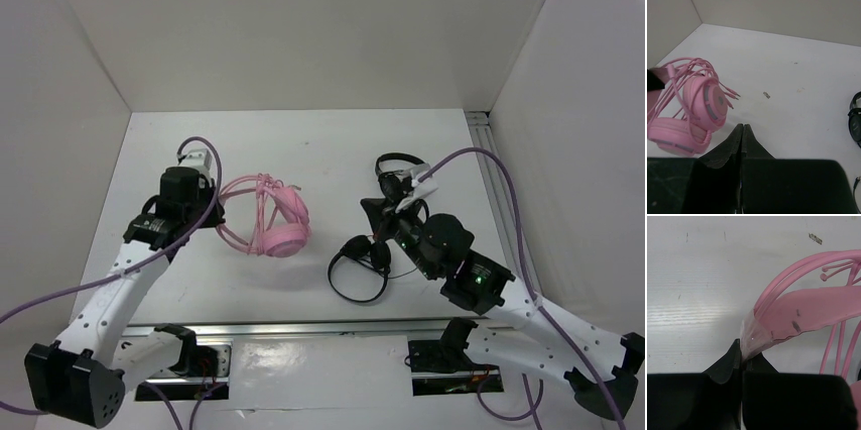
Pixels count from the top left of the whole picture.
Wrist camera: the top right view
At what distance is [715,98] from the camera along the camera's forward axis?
0.300 metres

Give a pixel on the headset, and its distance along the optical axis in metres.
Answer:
(688, 113), 0.270 metres

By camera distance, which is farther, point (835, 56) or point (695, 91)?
point (835, 56)

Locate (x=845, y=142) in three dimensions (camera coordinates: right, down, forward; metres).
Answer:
(0.221, 0.086, 0.426)

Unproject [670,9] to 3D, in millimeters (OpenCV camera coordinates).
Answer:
(-370, -435, 759)

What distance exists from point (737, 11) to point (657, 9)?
33.2 cm

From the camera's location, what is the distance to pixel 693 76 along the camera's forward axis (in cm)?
30.2

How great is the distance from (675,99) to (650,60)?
0.903ft

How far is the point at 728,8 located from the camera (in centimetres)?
75.1

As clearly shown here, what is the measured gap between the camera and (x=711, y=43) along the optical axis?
78.1 centimetres

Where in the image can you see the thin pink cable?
(675,72)

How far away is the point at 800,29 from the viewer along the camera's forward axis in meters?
0.666

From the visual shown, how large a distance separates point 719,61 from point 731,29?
227 millimetres

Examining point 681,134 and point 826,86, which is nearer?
point 681,134

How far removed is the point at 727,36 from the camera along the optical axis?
79.4cm

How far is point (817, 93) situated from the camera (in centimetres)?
52.4

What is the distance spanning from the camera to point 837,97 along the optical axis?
50.3 cm

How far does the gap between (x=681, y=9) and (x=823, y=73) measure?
2.306 feet

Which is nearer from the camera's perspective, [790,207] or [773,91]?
[790,207]
